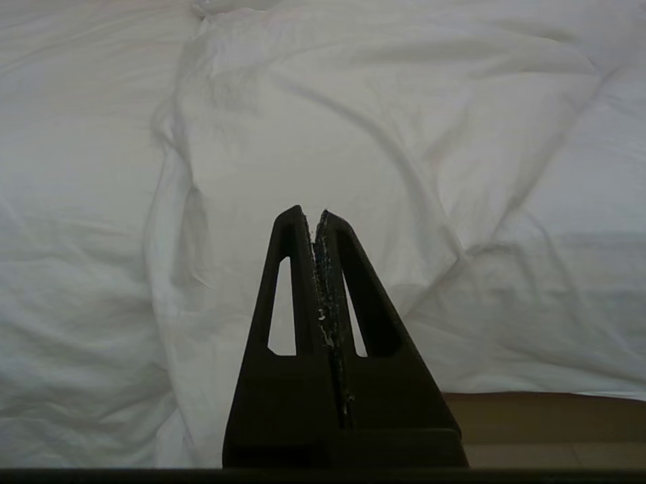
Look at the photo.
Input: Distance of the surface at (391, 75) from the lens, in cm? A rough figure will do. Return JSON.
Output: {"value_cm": 45}
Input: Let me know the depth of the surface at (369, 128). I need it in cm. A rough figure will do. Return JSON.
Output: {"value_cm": 40}
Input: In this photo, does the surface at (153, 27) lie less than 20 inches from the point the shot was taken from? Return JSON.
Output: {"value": false}
